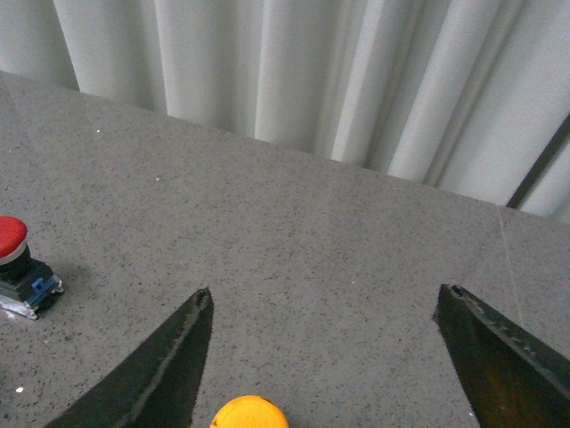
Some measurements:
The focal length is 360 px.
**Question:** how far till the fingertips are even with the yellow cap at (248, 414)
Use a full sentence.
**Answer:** Depth-wise, along the approach, the yellow cap at (248, 414) lies in front of the fingers by 2.5 cm.

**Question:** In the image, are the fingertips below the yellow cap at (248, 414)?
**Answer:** No.

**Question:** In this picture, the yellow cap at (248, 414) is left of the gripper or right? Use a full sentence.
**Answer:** With the gripper as reference, the yellow cap at (248, 414) sits to the left.

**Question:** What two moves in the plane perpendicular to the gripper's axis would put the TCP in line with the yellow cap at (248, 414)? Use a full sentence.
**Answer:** To center the yellow cap at (248, 414) on the tool axis, the gripper moves 2.6 cm to the left and 9.9 cm down.

